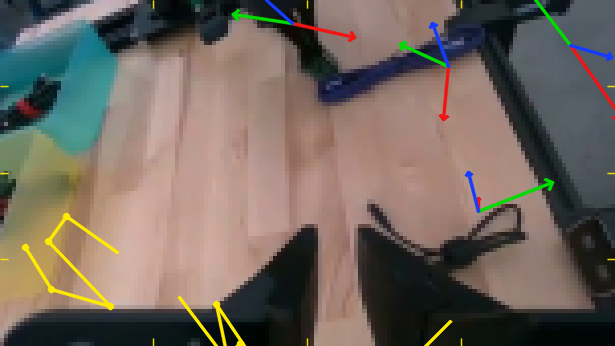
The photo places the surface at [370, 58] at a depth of 37.2 cm.
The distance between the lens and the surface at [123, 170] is 41.5 cm.
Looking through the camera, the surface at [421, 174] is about 29.3 cm away.
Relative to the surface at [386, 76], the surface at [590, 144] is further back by 68.6 cm.
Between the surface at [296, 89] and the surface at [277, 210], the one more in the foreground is the surface at [277, 210].
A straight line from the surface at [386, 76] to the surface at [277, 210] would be 17.1 cm long.
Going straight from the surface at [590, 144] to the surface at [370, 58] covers 102.8 cm.
